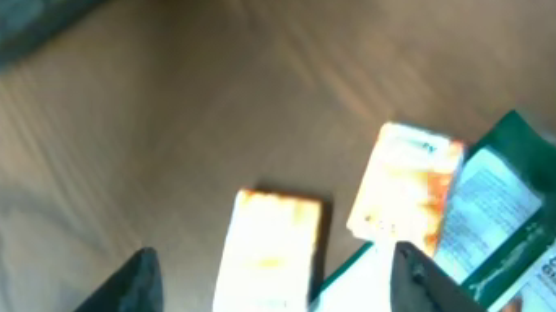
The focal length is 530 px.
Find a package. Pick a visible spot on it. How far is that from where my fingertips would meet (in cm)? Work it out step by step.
Where the fingertips would meet: pixel (265, 292), depth ~ 9.5 cm
Package: pixel (418, 158), depth ~ 32.9 cm
Forward = object depth - fingertip depth = 32.9 - 9.5 = 23.4 cm
Right of the fingertips ~ 9.5 cm
Down from the fingertips ~ 0.3 cm
Distance = sqrt(forward**2 + right**2 + down**2) = sqrt(23.4**2 + 9.5**2 + 0.3**2) = 25.3 cm
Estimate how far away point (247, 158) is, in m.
0.366
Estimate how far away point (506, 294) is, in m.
0.316
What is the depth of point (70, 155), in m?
0.370
